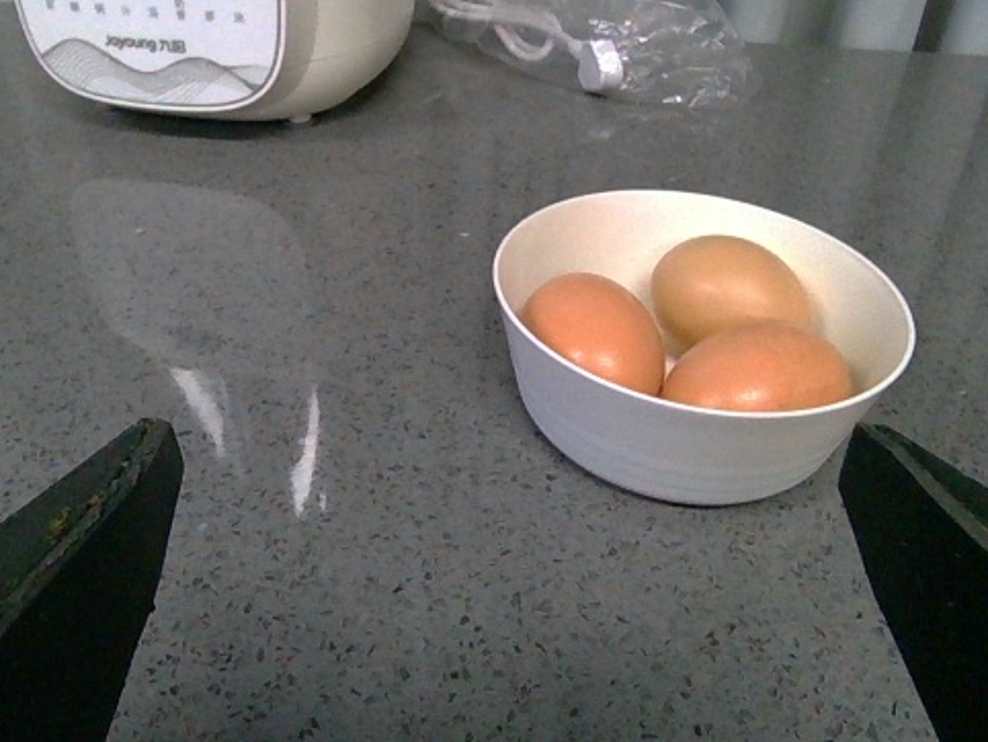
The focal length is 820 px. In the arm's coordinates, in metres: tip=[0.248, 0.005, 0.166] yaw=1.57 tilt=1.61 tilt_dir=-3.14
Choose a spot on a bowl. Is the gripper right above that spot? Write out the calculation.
Bowl: pixel (671, 451)
Spot straight below the gripper: below the picture
Offset right in the picture ≈ 0.051 m
Offset up in the picture ≈ 0.082 m
Picture right, in the arm's axes = (cos(yaw), sin(yaw)) = (cos(1.57), sin(1.57)) = (0.001, 1.000)
Picture up, in the arm's axes = (-sin(yaw), cos(yaw)) = (-1.000, 0.001)
Move = offset right * picture right + offset up * picture up = 0.051 * (0.001, 1.000) + 0.082 * (-1.000, 0.001) = (-0.082, 0.051) m
Target = tip + move = (0.248, 0.005) + (-0.082, 0.051) = (0.166, 0.056) m
Length of the move = sqrt((-0.082)^2 + 0.051^2) = 0.097 m
Lined up (within 0.02 m)? 0.097 >= 0.02, so no
